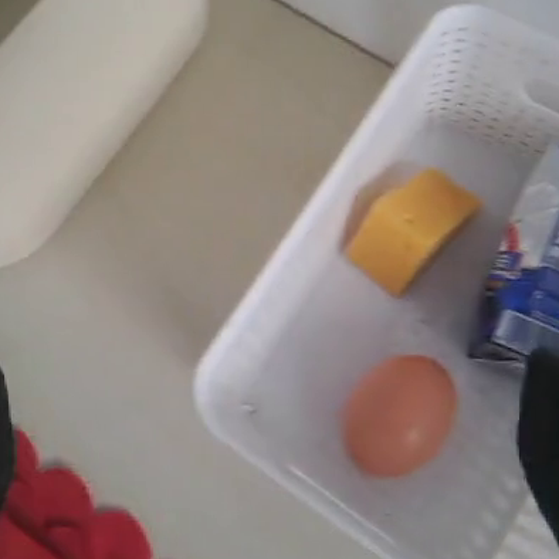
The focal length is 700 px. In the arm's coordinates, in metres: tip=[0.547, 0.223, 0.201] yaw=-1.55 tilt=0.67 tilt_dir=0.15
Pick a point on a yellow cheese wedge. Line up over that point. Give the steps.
Yellow cheese wedge: at (407, 224)
Going straight down, the gripper lands at: (295, 423)
Offset right in the picture ≈ 0.052 m
Offset up in the picture ≈ 0.085 m
Picture right, in the arm's axes = (cos(yaw), sin(yaw)) = (cos(-1.55), sin(-1.55)) = (0.021, -1.000)
Picture up, in the arm's axes = (-sin(yaw), cos(yaw)) = (1.000, 0.021)
Move = offset right * picture right + offset up * picture up = 0.052 * (0.021, -1.000) + 0.085 * (1.000, 0.021) = (0.086, -0.050) m
Target = tip + move = (0.547, 0.223) + (0.086, -0.050) = (0.633, 0.173) m
Length of the move = sqrt(0.086^2 + (-0.050)^2) = 0.099 m
Lined up already (within 0.02 m)? 0.099 >= 0.02, so no
